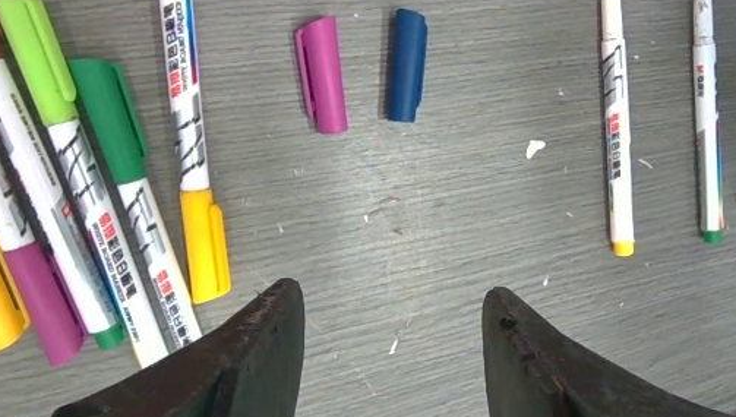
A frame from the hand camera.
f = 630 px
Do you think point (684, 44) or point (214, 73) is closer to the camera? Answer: Point (214, 73)
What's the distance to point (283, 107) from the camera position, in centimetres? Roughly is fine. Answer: 24 centimeters
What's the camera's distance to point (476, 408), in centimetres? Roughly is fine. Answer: 29 centimeters
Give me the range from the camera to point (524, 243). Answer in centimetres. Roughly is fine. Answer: 28 centimeters
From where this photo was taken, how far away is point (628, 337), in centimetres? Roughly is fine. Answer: 31 centimeters
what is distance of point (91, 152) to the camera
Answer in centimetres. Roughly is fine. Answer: 21 centimeters
